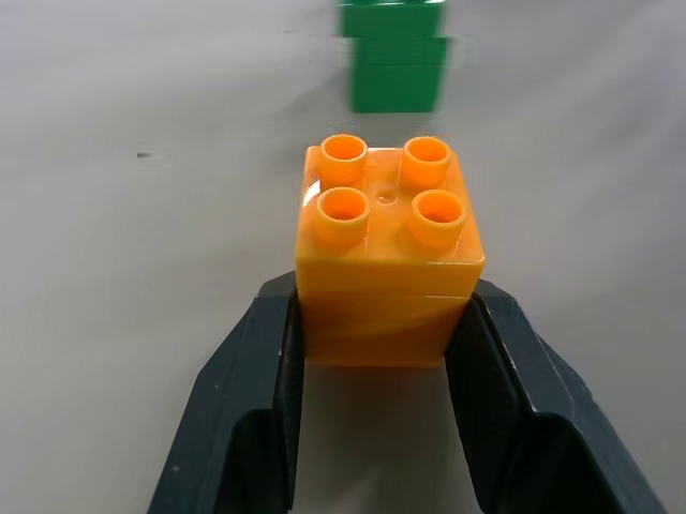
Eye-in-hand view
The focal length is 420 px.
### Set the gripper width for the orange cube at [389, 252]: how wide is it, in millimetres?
32 millimetres.

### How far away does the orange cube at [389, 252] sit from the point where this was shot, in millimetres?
72 millimetres.

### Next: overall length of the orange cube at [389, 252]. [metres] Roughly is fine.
0.05 metres.

